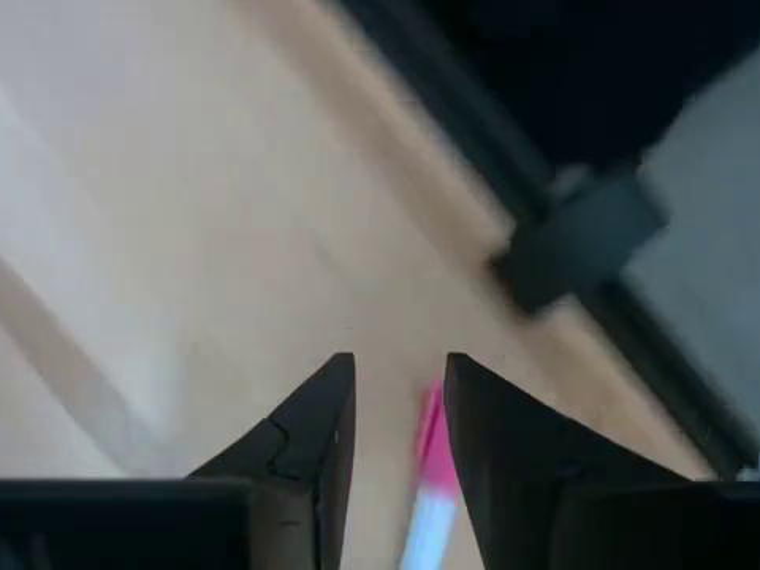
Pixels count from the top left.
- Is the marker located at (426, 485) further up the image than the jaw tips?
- No.
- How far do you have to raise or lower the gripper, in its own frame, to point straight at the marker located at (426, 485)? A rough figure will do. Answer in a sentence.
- The TCP, moving up or down in the end effector's frame to center on the marker located at (426, 485), needs to go 6 centimeters down.
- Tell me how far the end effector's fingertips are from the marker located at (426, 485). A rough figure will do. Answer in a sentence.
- The straight-line distance between the gripper tips and the marker located at (426, 485) is 7 centimeters.
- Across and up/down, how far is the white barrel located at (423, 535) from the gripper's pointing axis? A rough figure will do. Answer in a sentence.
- The in-plane displacement from the gripper axis to the white barrel located at (423, 535) amounts to 1 centimeter to the right and 7 centimeters down.
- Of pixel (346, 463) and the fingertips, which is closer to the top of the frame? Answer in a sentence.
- The fingertips are nearer the top of the frame than pixel (346, 463).
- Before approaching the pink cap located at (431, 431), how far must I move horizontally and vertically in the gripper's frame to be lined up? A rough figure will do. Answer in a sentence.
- To line the gripper up with the pink cap located at (431, 431) in its own frame, it should move 1 centimeter to the right and 4 centimeters down.
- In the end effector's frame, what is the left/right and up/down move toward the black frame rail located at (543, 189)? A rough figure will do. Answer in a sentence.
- In the gripper frame, pointing the fingers straight at the black frame rail located at (543, 189) calls for a shift of 5 centimeters to the right and 3 centimeters up.
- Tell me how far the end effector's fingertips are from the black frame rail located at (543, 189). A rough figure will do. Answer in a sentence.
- The straight-line distance between the gripper tips and the black frame rail located at (543, 189) is 10 centimeters.
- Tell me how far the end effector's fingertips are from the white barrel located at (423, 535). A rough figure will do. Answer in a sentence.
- The straight-line distance between the gripper tips and the white barrel located at (423, 535) is 8 centimeters.
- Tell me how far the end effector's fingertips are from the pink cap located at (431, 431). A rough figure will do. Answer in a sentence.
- The straight-line distance between the gripper tips and the pink cap located at (431, 431) is 6 centimeters.
